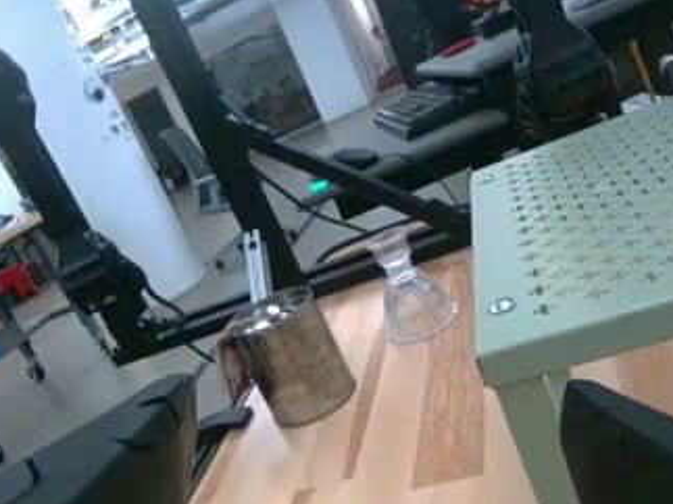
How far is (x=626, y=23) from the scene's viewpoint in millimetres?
1231

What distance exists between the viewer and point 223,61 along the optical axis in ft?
13.637

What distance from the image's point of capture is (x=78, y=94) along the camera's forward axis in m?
3.474

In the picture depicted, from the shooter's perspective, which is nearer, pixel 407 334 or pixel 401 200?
pixel 407 334

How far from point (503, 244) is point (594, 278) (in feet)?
0.210

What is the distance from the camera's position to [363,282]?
80.4cm

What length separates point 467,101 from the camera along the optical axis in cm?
112.7

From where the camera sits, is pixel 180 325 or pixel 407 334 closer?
pixel 407 334

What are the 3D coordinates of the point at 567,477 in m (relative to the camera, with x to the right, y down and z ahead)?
(0.073, 0.072, 0.212)

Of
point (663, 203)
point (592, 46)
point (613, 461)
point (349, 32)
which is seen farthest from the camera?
point (349, 32)

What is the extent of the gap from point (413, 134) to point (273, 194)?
39.4 centimetres

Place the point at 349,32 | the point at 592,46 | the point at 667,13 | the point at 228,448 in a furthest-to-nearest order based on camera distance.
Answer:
1. the point at 349,32
2. the point at 667,13
3. the point at 592,46
4. the point at 228,448

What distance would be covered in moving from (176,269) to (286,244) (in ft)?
9.828

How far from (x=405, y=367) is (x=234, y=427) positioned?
158mm

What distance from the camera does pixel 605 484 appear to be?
3.62 inches

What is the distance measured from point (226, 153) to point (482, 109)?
1.700 feet

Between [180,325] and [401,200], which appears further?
[180,325]

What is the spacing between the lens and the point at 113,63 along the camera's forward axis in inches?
158.65

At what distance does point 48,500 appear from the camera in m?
0.063

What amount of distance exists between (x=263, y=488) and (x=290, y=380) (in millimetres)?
86

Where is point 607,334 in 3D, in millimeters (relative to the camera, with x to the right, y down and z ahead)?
(75, 23, 190)

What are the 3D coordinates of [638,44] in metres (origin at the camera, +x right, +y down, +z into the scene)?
(0.561, -0.384, 1.293)

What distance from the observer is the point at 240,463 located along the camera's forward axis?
1.700 ft
